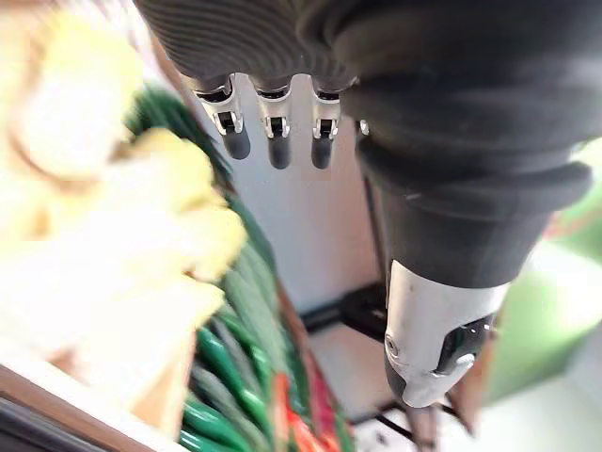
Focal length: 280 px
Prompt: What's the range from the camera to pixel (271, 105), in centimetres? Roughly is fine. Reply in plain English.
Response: The range from the camera to pixel (271, 105) is 17 cm.

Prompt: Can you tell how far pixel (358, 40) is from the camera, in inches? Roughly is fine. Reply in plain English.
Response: Pixel (358, 40) is at a depth of 2 in.

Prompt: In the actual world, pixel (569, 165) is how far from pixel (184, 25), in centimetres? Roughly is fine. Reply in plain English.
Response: Pixel (569, 165) and pixel (184, 25) are 10 cm apart.

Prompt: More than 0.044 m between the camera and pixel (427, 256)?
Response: yes

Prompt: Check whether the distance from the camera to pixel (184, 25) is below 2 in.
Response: no

